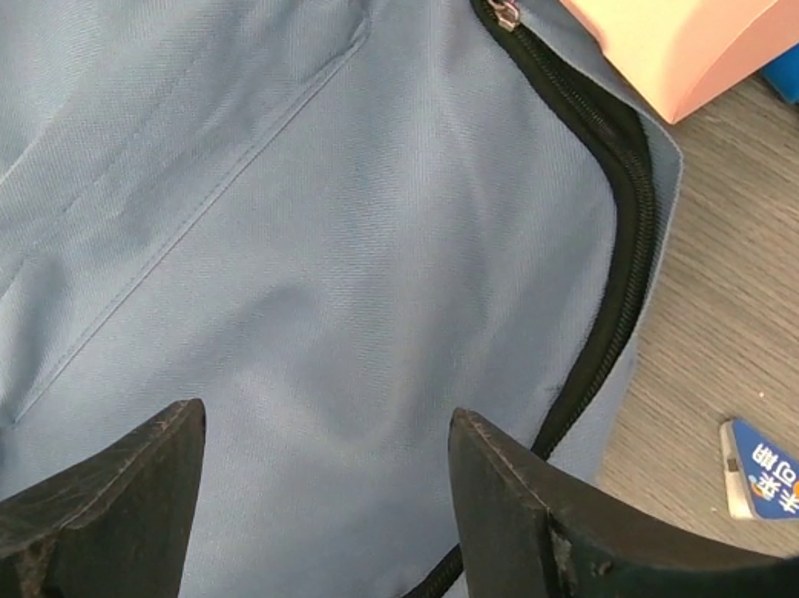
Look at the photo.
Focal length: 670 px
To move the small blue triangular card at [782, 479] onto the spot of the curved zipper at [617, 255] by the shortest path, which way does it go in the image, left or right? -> Left.
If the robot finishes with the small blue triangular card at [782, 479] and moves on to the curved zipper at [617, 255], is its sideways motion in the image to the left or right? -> Left.
